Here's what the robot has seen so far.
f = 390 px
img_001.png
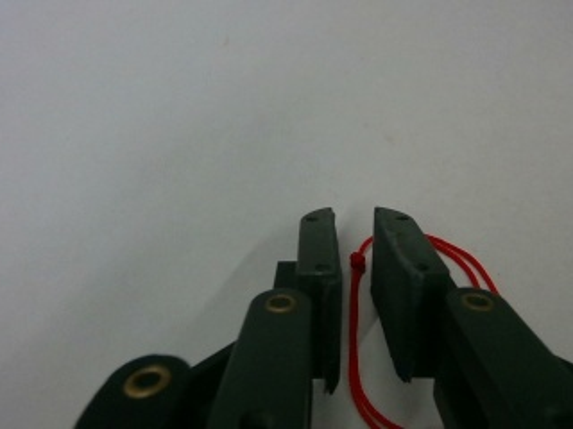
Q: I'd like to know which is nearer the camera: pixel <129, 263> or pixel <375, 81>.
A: pixel <129, 263>
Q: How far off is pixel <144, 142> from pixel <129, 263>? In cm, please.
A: Looks like 4.5 centimeters.
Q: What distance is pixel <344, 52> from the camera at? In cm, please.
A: That's 15.4 centimeters.
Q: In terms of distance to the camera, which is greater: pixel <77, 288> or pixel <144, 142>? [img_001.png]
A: That's pixel <144, 142>.
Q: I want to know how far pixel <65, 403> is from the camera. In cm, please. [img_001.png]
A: Estimated at 10.4 centimeters.
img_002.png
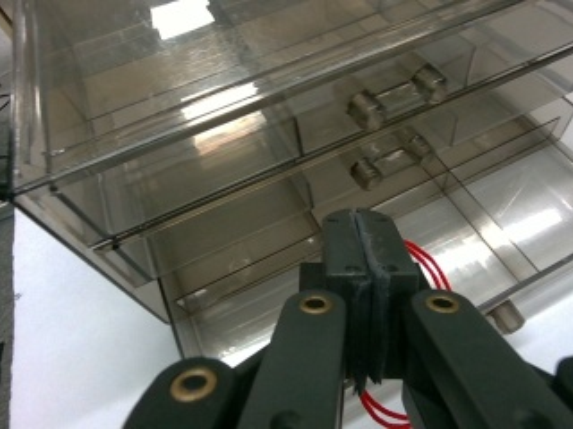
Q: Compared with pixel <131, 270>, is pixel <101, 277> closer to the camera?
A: No
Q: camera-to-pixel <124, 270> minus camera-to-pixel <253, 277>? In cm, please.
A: Close to -4.4 centimeters.
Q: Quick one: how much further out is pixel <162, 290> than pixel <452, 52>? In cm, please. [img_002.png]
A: I'd say 3.6 centimeters.
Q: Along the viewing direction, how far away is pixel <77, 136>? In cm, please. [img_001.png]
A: 14.3 centimeters or so.
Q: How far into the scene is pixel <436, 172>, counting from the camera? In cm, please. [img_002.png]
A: 19.9 centimeters.
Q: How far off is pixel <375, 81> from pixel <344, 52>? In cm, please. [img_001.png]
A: Around 1.9 centimeters, point to point.
